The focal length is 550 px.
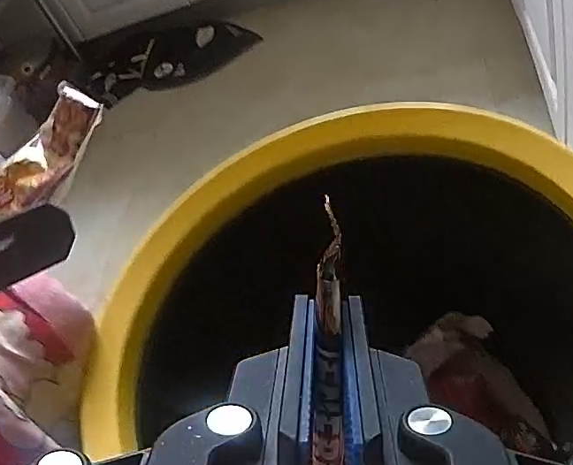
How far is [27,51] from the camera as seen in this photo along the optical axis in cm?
146.3

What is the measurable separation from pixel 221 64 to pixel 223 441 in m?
1.380

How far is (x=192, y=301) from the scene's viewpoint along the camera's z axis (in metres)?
0.304

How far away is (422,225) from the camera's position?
0.323m

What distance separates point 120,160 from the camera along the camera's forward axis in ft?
4.217

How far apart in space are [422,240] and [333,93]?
85.6 cm

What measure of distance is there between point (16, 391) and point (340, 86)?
1.025 m

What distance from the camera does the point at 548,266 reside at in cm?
26.4

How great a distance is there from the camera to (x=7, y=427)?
0.695ft

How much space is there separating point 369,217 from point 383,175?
0.035 meters

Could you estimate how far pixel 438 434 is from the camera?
0.248 ft

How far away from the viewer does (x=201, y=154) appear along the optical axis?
3.889 ft

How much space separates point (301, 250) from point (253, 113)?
90.8 cm

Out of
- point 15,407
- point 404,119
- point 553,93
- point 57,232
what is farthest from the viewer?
point 553,93

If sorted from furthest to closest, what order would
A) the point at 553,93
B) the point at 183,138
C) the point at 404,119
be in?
the point at 183,138 → the point at 553,93 → the point at 404,119

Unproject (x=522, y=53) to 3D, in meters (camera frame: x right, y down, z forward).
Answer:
(0.474, -0.356, 0.979)

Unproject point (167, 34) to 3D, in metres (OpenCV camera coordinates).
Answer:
(-0.361, -0.581, 1.512)

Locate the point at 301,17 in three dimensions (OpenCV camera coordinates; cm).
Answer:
(3.4, -56.9, 136.1)

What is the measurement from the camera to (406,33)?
3.803ft

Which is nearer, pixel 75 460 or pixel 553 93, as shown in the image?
pixel 75 460

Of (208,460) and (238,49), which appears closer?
(208,460)

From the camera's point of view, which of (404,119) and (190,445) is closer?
(190,445)

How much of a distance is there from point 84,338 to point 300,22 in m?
1.257
